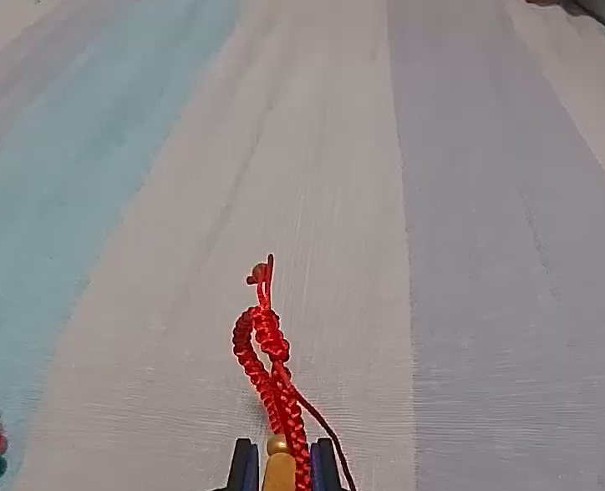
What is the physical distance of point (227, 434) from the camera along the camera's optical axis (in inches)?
6.89

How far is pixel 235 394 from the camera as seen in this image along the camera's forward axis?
7.36 inches

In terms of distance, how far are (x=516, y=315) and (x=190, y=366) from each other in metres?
0.143

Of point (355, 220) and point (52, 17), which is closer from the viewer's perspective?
point (355, 220)

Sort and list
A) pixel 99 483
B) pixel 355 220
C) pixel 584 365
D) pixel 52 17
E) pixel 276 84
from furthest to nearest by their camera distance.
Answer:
1. pixel 52 17
2. pixel 276 84
3. pixel 355 220
4. pixel 584 365
5. pixel 99 483

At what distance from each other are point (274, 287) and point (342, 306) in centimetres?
3.1

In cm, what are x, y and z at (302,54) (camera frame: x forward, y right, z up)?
(42.1, 0.1, 16.4)

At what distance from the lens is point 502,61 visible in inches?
17.00

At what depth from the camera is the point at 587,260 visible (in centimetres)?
24.4

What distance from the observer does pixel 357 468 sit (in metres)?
0.166

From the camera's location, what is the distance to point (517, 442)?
0.173 meters

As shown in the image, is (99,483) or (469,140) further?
(469,140)

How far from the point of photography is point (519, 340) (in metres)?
0.207

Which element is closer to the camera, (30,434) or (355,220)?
(30,434)

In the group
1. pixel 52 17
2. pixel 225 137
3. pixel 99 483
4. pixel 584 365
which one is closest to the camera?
pixel 99 483

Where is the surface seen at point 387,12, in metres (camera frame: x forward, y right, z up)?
(0.505, 0.090, 0.252)

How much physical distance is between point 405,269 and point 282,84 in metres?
0.205

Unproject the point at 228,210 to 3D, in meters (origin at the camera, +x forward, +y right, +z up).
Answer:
(0.269, -0.039, 0.019)

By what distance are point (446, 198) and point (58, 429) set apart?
0.736ft

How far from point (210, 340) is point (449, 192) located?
0.516 ft

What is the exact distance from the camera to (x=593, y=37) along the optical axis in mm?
524

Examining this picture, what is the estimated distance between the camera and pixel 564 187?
0.291 m
